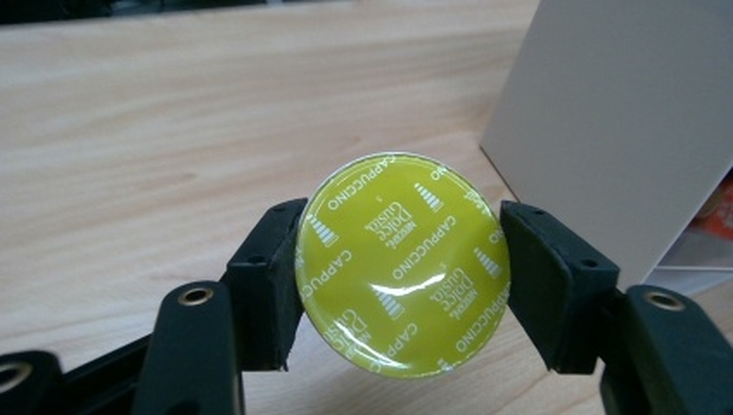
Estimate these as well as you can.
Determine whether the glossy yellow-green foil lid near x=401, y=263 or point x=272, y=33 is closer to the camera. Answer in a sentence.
That would be the glossy yellow-green foil lid near x=401, y=263.

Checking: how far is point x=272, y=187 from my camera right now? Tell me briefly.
Roughly 20.8 centimetres.

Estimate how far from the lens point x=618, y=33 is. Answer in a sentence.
Its depth is about 14.0 centimetres.

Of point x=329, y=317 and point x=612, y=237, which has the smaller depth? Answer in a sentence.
Point x=329, y=317 sits closer.

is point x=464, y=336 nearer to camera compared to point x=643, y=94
yes

